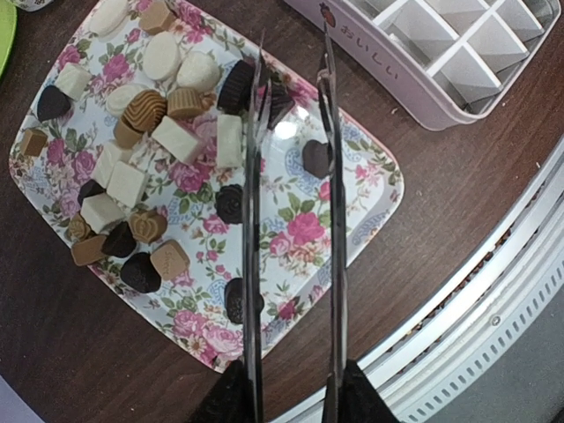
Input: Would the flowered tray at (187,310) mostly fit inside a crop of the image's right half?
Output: no
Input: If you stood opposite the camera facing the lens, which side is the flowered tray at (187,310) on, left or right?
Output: right
